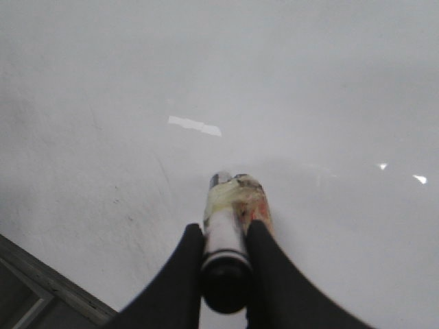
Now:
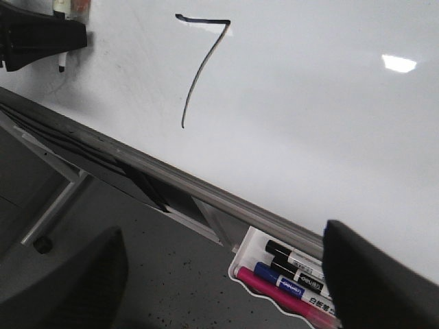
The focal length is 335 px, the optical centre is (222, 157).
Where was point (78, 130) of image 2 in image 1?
[64, 289]
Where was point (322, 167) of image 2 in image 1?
out of view
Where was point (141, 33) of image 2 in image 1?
[165, 186]
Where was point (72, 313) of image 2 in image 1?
on the gripper
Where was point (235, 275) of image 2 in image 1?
out of view
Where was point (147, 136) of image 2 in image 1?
hidden
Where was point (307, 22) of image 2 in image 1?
[397, 207]
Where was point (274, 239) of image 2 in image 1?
out of view
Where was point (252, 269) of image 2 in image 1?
out of view
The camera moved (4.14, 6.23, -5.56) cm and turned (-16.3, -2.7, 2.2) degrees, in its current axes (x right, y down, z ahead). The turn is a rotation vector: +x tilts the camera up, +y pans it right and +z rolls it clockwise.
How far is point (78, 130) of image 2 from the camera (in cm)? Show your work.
Same point in image 1: (64, 289)
Lens distortion: small
With the camera's turn undone = (64, 289) rotated by (16.3, 2.7, -2.2) degrees = (96, 191)
Parallax in y = 191 - 130 = 61 px
Pixels from centre = 191 - 157 = 34 px
Depth = (focal length * move down - pixels from centre * move ahead) / parallax = (335 * 6.23 - 34 * (-5.56)) / 61 = (2087.05 - (-189.04)) / 61 = 2276.09 / 61 = 37.3 cm
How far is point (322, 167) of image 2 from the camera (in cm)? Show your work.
Same point in image 1: out of view, so can't triangulate
Depth by eye ~ 24.8 cm
